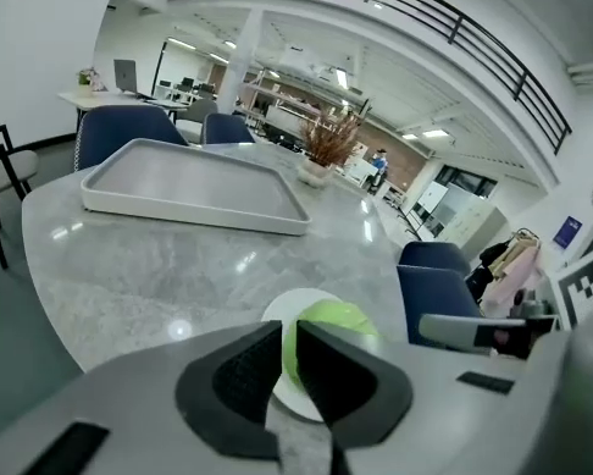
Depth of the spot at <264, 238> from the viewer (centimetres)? The depth is 29.6 cm.
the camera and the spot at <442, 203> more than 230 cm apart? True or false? True
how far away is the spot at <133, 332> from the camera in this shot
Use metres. The spot at <133, 332> sits about 0.117 m away.
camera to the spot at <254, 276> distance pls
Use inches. Somewhere near 9.1 in.
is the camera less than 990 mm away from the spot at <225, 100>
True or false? False
